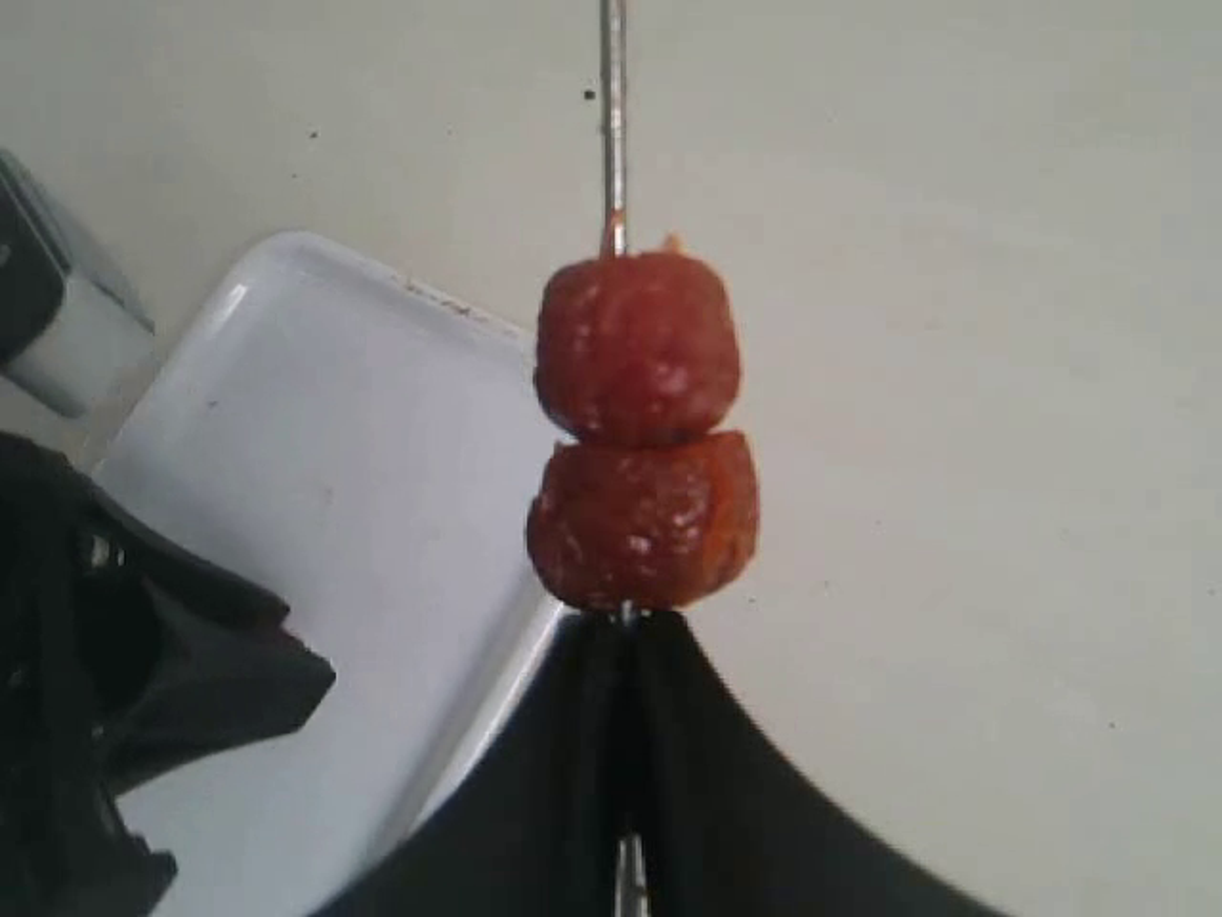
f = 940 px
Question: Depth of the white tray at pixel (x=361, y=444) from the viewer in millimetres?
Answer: Approximately 324 mm

